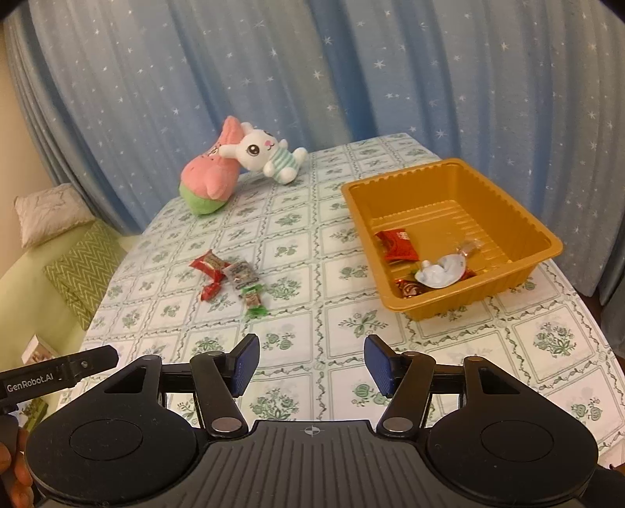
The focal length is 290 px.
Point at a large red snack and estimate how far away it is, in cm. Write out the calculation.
Location: (395, 240)
Edge pixels: (391, 229), (402, 260)
Size in pixels = sqrt((402 - 391)^2 + (260 - 229)^2) = 33 px
True size: about 4.4 cm
Depth = focal length * true size / size in pixels = 290 * 4.4 / 33 = 38.7 cm
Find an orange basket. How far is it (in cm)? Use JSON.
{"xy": [443, 203], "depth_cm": 43.9}
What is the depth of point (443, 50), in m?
0.590
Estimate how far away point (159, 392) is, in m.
0.068
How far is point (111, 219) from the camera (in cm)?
126.3
